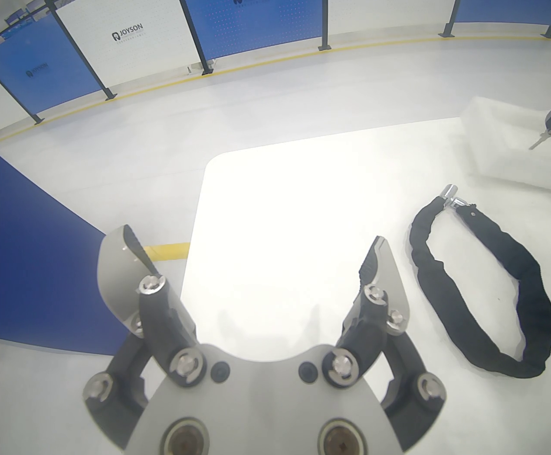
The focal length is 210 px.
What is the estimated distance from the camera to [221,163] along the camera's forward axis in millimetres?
493

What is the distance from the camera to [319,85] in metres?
2.052

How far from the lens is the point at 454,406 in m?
0.199

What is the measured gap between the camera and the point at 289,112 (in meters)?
1.840

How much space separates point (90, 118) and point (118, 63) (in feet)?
2.706

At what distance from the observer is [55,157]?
6.903 feet

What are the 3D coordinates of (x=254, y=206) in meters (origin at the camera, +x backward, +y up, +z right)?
(-0.404, 0.042, -0.041)

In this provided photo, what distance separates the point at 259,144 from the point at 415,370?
67.50 inches

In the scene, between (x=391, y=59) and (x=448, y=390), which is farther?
(x=391, y=59)

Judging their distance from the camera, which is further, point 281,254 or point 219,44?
point 219,44

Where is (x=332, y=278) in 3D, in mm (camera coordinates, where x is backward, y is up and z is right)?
(-305, -74, 83)

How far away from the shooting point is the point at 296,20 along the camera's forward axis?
2.338 metres

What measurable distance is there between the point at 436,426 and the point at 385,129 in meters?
0.512

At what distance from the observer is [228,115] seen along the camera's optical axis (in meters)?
1.962

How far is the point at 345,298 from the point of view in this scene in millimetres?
285

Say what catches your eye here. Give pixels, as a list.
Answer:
- key (538, 142)
- chain (476, 293)

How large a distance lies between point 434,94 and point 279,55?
6.455ft

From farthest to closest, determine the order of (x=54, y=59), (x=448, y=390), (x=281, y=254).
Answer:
(x=54, y=59) > (x=281, y=254) > (x=448, y=390)
